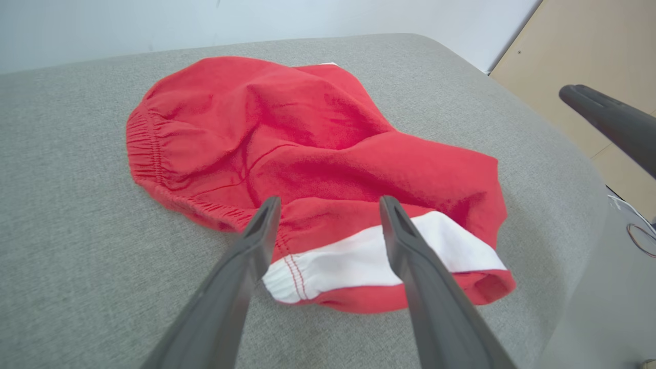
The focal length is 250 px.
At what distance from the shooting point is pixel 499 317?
0.616ft

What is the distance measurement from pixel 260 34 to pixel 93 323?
48.1cm

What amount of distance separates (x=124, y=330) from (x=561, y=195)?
1.391ft

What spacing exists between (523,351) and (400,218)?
0.186 m

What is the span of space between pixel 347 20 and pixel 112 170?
0.536m

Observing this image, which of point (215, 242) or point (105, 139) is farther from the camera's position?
point (105, 139)

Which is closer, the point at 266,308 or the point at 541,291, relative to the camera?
the point at 266,308

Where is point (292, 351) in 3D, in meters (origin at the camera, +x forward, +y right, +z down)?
(0.139, -0.019, 0.097)

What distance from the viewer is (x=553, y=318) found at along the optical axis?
0.199m

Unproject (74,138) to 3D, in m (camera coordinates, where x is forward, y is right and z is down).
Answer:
(0.190, -0.198, -0.031)

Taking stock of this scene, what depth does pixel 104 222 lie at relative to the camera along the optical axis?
153mm

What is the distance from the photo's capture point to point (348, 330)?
153 mm

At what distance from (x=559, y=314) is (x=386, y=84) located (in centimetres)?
30.9

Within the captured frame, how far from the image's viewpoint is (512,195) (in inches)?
10.81

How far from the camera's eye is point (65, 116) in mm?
204

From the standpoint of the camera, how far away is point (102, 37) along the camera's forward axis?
0.339 m

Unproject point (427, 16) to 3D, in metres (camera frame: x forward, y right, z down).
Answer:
(0.665, 0.271, -0.436)

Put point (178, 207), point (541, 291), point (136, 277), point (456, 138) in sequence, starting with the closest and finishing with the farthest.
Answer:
point (136, 277), point (178, 207), point (541, 291), point (456, 138)

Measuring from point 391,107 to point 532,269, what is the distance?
220mm

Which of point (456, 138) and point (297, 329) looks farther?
point (456, 138)

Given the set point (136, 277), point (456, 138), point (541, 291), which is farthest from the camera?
point (456, 138)

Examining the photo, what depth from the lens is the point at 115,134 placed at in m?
0.199

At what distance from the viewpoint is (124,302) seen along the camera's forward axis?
131 millimetres
